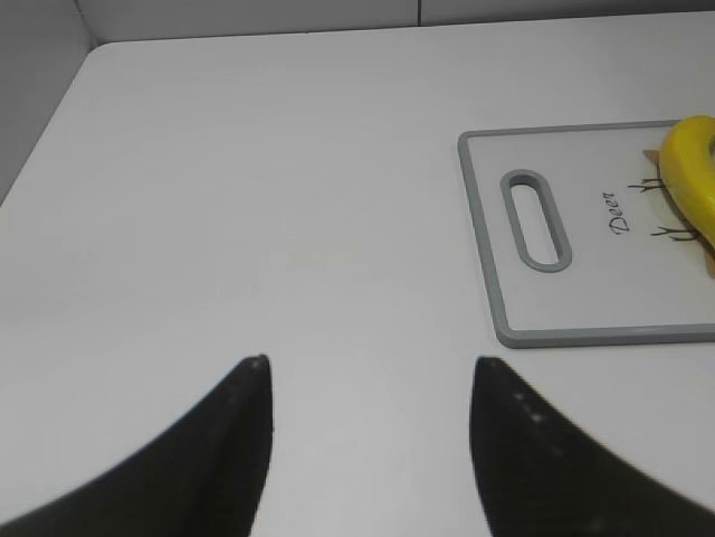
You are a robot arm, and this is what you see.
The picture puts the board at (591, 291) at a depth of 15.6 in.
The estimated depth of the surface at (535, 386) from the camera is 14.2 in.
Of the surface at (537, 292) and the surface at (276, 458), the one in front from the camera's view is the surface at (276, 458).
